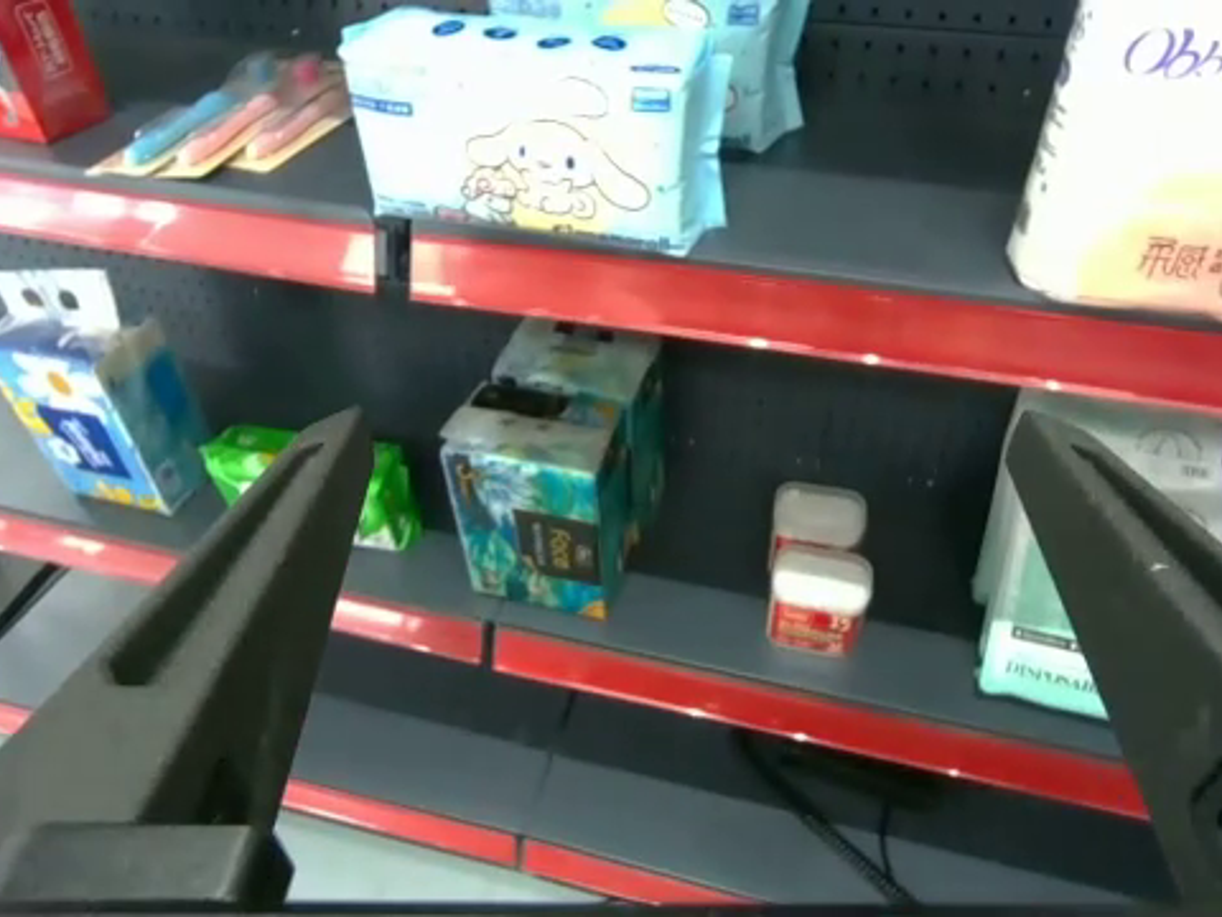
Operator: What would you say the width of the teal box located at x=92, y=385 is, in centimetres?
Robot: The physical width of the teal box located at x=92, y=385 comes out to 16.4 centimetres.
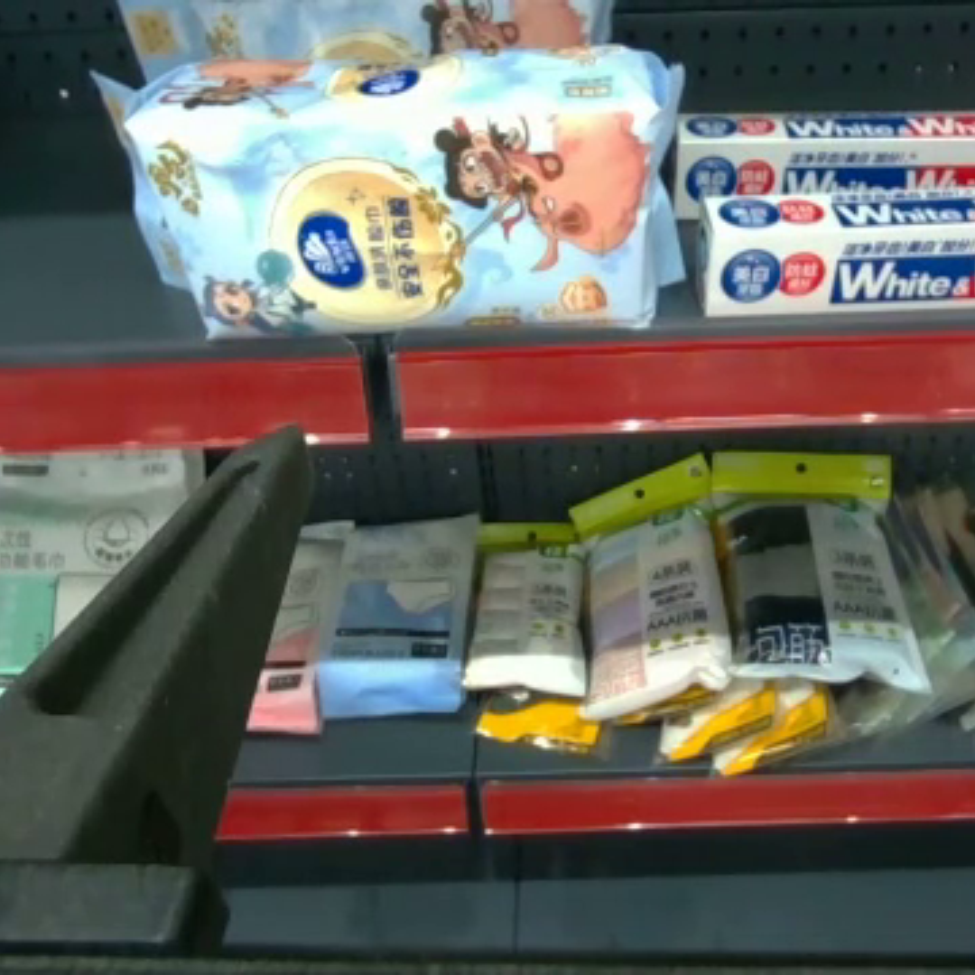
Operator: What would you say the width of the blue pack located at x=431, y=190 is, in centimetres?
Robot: The physical width of the blue pack located at x=431, y=190 comes out to 10.6 centimetres.
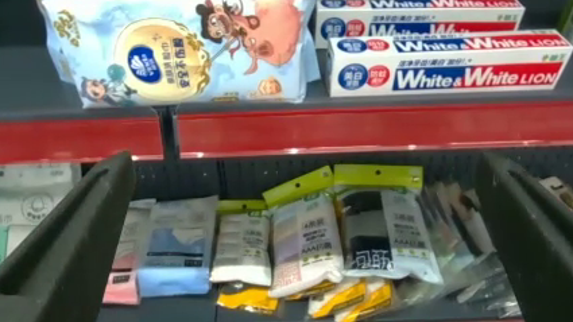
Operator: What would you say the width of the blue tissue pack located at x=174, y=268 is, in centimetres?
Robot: The physical width of the blue tissue pack located at x=174, y=268 comes out to 10.9 centimetres.
